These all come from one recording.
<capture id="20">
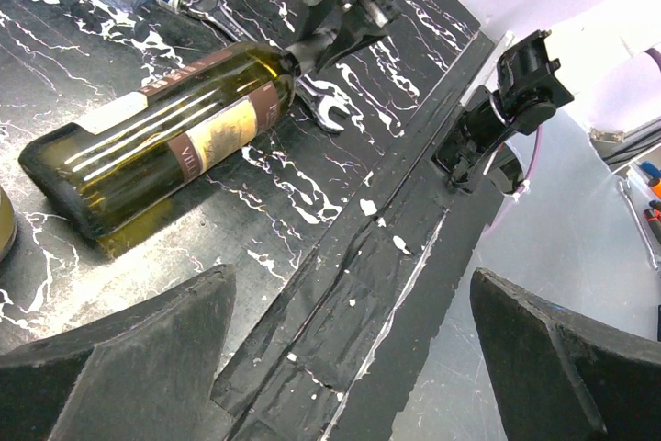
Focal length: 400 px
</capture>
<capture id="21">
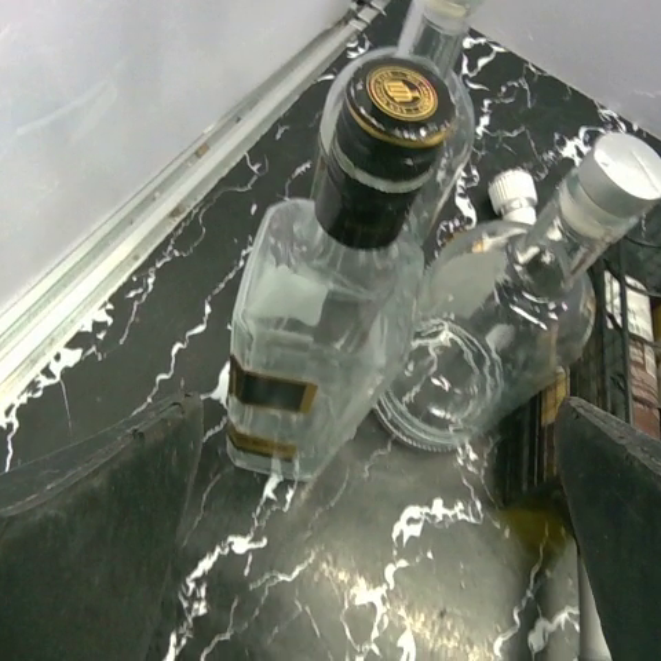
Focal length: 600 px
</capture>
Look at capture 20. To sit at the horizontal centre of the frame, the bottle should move right.
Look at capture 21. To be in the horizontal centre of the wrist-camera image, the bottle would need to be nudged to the left.
